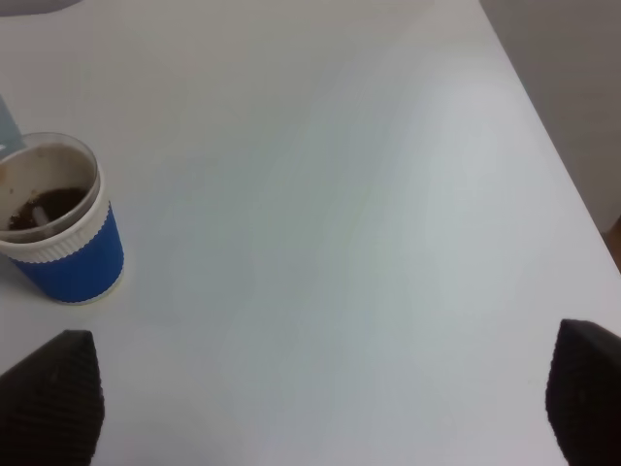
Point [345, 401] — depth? about 36.0 cm
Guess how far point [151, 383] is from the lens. about 36.7 cm
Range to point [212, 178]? about 47.2 cm
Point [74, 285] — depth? about 37.7 cm
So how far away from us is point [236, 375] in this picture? about 37.0 cm
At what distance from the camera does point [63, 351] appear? about 10.6 cm
